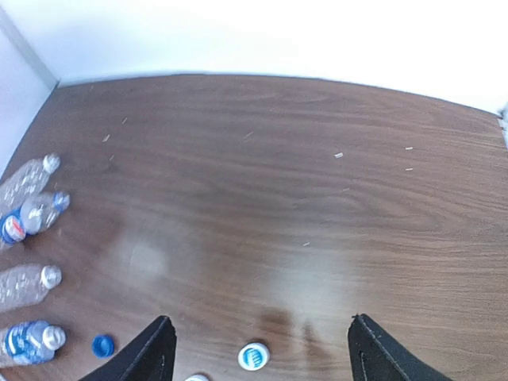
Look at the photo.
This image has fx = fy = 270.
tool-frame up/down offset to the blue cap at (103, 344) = 22 centimetres down.
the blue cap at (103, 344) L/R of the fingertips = Left.
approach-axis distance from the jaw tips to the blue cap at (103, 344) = 11 centimetres.
